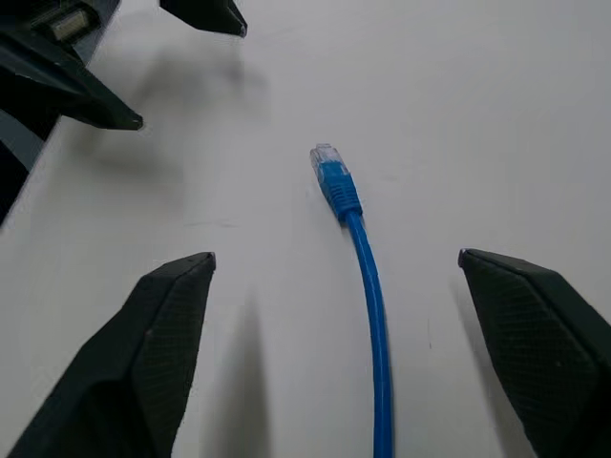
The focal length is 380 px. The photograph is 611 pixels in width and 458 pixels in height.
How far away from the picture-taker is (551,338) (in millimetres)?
66

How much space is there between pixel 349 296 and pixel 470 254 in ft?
0.158

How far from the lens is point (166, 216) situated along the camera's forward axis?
0.163 metres

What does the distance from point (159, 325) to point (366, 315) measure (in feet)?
0.261

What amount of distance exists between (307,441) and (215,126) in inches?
6.09

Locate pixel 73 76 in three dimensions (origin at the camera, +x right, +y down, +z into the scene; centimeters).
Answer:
(-7.6, -5.2, 12.6)

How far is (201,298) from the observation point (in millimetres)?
92

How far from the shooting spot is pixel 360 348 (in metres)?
0.122

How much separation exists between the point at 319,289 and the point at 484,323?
60 mm

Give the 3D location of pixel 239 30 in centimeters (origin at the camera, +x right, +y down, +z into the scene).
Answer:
(-3.0, -10.1, 19.0)

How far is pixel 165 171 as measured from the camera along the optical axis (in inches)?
7.05

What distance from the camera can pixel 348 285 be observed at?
0.137 metres

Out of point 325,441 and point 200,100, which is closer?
point 325,441

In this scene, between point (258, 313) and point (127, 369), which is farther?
point (258, 313)

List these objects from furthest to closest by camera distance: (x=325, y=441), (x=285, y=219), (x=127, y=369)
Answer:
(x=285, y=219) → (x=325, y=441) → (x=127, y=369)

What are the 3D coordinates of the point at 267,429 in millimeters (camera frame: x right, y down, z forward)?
(-9, 60, 112)

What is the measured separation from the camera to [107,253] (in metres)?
0.154

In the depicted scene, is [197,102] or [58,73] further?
[197,102]

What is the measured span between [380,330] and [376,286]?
15 millimetres

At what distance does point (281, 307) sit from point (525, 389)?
80 mm

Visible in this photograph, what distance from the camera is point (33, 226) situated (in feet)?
0.541

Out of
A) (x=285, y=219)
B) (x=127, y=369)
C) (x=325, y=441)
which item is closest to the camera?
(x=127, y=369)

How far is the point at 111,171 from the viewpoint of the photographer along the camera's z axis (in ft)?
0.594
